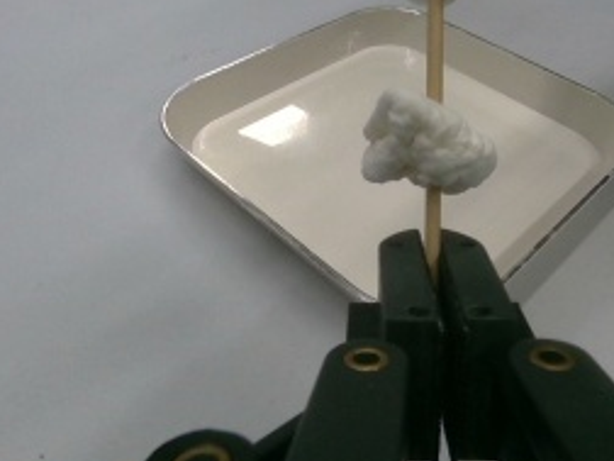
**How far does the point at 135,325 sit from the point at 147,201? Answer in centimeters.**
Just about 5.5 centimeters.

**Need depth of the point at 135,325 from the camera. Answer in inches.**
It's about 6.7 inches away.

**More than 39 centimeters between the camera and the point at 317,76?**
No

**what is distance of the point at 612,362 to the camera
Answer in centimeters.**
Roughly 15.2 centimeters from the viewpoint.

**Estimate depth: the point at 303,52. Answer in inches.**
Its depth is about 9.9 inches.

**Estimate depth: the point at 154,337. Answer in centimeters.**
Somewhere near 16.6 centimeters.

